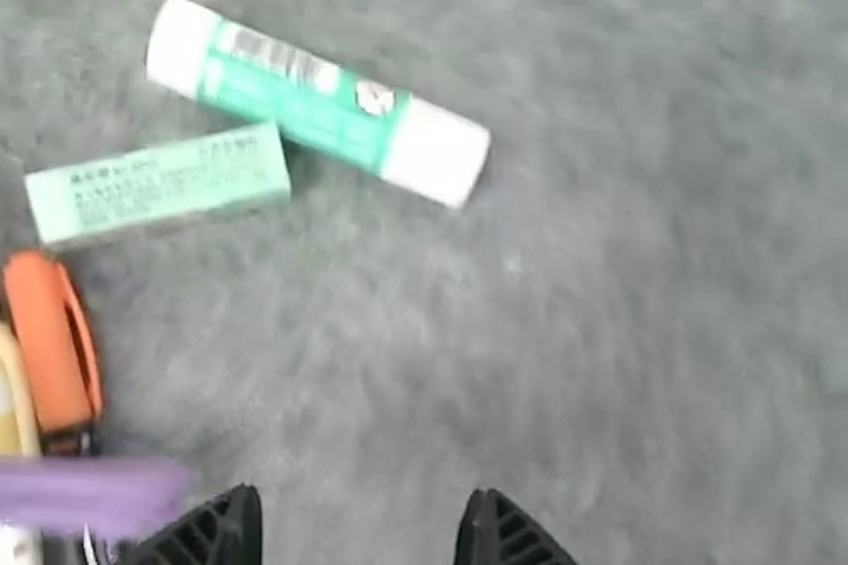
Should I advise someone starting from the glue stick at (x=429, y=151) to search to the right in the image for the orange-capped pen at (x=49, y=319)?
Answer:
no
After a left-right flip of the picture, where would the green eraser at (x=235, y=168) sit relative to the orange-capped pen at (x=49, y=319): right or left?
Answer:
left
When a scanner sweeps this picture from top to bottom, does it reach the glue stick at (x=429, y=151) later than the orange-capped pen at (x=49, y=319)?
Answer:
no
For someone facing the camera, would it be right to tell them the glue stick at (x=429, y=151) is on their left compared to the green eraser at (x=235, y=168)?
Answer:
yes
